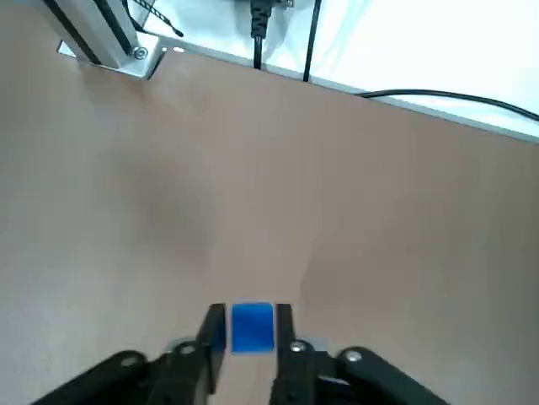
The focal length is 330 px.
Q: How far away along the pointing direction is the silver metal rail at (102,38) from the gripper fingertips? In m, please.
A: Approximately 0.096 metres
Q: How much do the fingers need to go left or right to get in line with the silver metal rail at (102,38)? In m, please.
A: Left: 0.113 metres
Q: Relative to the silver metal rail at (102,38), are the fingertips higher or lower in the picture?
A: Lower
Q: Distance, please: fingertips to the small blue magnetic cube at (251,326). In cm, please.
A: Approximately 0.9 centimetres
